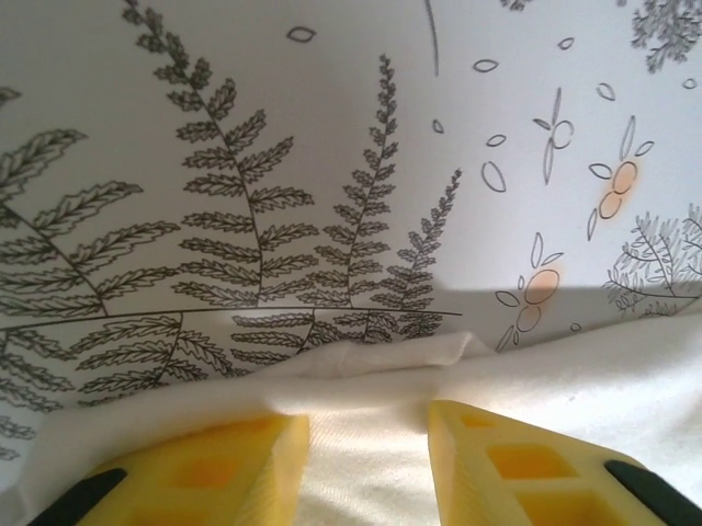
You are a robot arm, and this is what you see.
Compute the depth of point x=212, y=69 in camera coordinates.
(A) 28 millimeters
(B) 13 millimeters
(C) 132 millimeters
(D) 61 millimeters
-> (D) 61 millimeters
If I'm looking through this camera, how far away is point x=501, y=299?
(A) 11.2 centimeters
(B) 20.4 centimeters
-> (A) 11.2 centimeters
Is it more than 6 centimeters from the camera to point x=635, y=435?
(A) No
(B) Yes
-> (B) Yes
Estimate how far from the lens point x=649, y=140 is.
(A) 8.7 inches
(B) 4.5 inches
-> (B) 4.5 inches
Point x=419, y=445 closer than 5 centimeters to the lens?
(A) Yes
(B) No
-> (B) No
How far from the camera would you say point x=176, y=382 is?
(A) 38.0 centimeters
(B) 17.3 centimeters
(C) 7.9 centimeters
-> (C) 7.9 centimeters
